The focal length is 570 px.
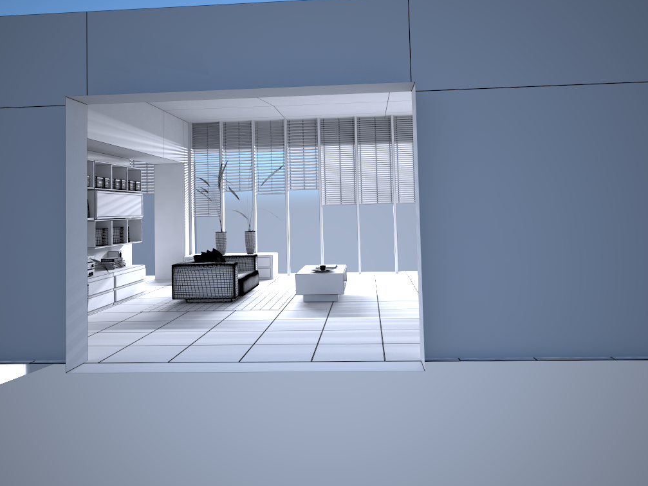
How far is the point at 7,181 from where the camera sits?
4989 millimetres

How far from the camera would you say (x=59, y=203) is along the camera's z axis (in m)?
4.96

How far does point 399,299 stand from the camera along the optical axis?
25.8 feet

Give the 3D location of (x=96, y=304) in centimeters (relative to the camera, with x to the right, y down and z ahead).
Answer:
(-294, 79, 749)

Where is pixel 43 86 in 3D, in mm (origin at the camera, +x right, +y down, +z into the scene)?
(-2491, -1382, 4919)

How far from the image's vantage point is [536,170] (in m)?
4.64

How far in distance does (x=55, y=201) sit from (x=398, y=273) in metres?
7.21

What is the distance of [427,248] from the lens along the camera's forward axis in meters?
4.75

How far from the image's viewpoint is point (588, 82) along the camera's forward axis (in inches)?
180

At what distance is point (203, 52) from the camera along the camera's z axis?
189 inches

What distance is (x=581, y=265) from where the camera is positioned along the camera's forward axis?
15.3 feet

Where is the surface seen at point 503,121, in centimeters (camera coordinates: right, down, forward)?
(149, -100, 464)

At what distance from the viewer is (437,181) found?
15.4 ft

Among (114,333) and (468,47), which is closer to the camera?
(468,47)

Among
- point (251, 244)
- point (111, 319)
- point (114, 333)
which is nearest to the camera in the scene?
point (114, 333)

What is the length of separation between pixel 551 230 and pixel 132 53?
3872 mm

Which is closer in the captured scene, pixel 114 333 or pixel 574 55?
pixel 574 55

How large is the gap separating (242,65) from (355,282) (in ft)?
18.3

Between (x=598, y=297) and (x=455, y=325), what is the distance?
3.83 ft

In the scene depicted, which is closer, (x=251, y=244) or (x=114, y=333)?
(x=114, y=333)

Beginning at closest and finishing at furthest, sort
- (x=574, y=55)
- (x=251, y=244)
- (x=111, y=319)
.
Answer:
(x=574, y=55), (x=111, y=319), (x=251, y=244)

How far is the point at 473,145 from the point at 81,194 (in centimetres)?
335

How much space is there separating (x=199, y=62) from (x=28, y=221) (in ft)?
6.74
